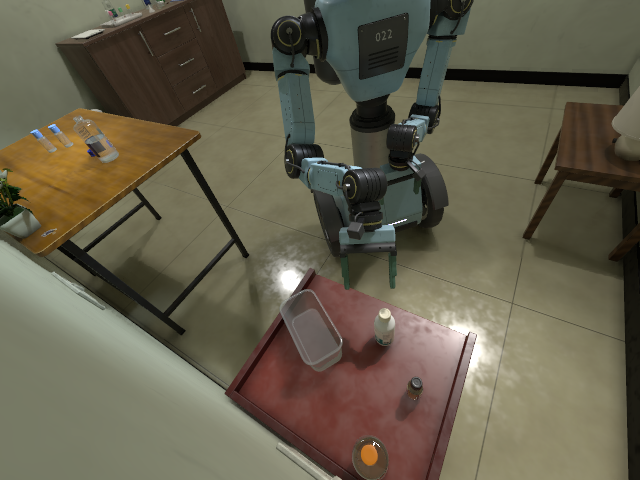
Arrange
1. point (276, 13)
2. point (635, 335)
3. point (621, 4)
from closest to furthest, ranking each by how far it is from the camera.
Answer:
point (635, 335), point (621, 4), point (276, 13)

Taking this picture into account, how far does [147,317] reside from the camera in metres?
1.410

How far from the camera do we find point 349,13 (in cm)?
72.3

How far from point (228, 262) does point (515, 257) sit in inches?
54.45

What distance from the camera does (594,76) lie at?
1.986 m

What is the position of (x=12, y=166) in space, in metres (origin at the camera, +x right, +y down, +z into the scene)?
(-1.183, -0.283, 1.115)

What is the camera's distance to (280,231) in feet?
5.362

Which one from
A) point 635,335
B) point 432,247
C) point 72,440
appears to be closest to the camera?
point 72,440

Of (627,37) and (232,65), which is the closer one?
(627,37)

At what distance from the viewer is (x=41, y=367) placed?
133 mm

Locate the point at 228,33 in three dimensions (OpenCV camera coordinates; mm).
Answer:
(-918, -2073, 2909)

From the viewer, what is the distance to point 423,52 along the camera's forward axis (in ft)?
7.894

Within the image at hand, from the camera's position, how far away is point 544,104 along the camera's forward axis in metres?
1.994

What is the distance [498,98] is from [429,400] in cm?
231.8

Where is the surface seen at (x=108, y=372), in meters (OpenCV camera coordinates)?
(-0.149, 0.093, 0.204)

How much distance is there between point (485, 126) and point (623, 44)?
931 mm

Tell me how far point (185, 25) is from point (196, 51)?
0.660ft

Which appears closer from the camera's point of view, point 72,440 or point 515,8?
point 72,440

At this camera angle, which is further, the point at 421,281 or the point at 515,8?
the point at 515,8

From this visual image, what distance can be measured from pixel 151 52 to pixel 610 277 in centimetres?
323.6

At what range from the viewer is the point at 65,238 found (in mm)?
783

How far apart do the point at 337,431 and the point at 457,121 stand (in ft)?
6.889

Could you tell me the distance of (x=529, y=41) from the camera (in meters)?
2.030
